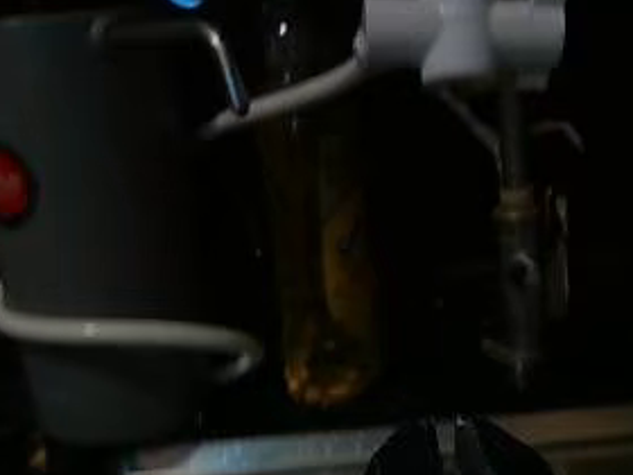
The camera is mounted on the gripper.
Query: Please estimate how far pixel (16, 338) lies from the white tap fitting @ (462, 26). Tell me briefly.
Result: Estimated: 30.9cm.
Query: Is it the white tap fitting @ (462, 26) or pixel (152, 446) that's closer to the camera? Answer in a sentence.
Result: The white tap fitting @ (462, 26) is nearer.
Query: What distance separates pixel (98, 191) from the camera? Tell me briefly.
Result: About 49.0cm from the camera.
